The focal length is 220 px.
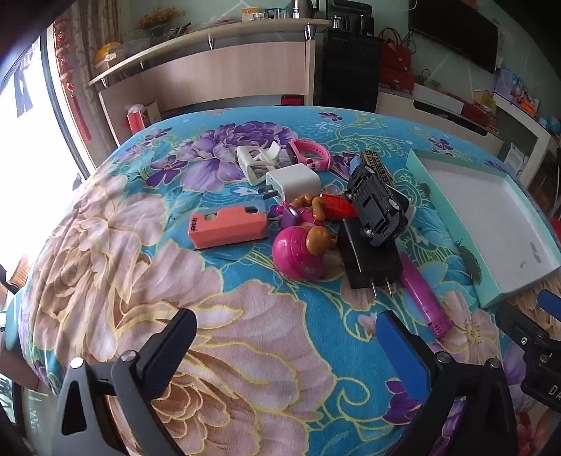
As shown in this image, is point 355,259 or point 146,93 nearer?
point 355,259

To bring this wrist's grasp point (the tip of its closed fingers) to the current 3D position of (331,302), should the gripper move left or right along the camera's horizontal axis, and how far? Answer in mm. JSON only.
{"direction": "right", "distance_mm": 34}

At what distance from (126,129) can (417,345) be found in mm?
1629

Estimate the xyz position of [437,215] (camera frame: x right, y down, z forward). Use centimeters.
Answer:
(18.3, -3.9, 21.0)

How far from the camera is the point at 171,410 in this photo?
0.332ft

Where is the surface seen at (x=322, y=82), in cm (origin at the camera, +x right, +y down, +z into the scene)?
(22.1, -96.6, 97.5)

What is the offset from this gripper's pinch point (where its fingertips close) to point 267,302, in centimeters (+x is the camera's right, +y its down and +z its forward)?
(-1.2, 0.5, 1.9)

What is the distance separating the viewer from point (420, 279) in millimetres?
151

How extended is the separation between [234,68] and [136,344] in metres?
1.544

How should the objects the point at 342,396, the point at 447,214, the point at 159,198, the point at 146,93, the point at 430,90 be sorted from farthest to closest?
the point at 146,93, the point at 430,90, the point at 159,198, the point at 447,214, the point at 342,396

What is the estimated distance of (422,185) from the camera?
0.233 m

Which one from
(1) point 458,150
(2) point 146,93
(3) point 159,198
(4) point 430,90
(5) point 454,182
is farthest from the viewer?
(2) point 146,93

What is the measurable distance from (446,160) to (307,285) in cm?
31.1

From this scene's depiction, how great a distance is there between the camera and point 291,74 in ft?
3.476

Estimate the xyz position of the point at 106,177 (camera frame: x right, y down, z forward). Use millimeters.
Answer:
(-303, -119, 259)

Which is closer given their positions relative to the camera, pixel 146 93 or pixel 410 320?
pixel 410 320

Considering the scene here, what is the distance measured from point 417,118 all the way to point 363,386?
158.1 centimetres

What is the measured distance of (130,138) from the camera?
1.273 ft

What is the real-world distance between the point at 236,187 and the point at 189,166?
9.2 cm

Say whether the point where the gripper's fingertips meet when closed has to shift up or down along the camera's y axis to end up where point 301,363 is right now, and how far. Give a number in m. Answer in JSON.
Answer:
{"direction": "down", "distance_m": 0.041}

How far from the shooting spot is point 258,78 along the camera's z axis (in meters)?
1.091

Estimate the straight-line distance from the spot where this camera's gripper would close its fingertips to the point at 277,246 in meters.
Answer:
0.039

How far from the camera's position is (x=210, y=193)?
22.7 cm

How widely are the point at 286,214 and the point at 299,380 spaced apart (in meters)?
0.123

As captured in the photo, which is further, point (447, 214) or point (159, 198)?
point (159, 198)

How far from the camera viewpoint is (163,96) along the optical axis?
112.0cm

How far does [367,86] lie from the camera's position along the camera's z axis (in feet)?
3.098
